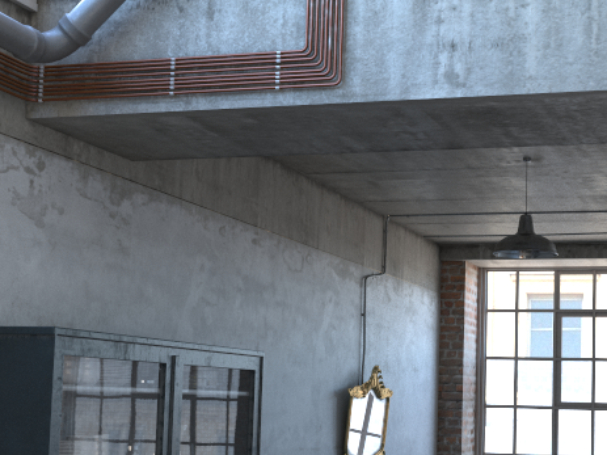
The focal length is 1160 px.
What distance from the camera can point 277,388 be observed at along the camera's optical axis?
9323mm

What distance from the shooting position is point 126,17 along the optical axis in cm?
621

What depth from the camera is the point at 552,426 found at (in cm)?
1396

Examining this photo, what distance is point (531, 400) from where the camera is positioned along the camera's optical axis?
1414 centimetres

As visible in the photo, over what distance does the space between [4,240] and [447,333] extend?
8.47 metres

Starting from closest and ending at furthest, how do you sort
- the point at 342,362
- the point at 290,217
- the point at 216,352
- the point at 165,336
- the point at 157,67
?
the point at 157,67
the point at 216,352
the point at 165,336
the point at 290,217
the point at 342,362

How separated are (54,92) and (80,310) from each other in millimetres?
1270

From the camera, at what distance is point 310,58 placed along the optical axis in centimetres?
575

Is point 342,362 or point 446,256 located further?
point 446,256

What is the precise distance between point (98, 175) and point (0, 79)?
3.42ft

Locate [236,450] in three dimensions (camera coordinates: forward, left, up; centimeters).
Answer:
(729, 42, -139)

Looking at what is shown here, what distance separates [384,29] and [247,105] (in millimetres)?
785

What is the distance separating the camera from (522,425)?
14.1 meters

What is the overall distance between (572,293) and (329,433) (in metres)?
4.98

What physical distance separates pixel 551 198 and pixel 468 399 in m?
4.09

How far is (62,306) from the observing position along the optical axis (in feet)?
21.7

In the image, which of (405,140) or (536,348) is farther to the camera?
(536,348)

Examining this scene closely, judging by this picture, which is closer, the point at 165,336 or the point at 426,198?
the point at 165,336

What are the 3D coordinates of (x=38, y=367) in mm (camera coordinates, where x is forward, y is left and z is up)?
(5472, 1208, -648)

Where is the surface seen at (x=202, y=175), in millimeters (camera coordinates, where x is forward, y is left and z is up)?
(8213, 690, 359)

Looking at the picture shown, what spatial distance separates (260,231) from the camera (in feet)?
29.8

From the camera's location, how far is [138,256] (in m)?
7.38

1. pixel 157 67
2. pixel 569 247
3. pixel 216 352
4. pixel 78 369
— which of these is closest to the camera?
pixel 78 369
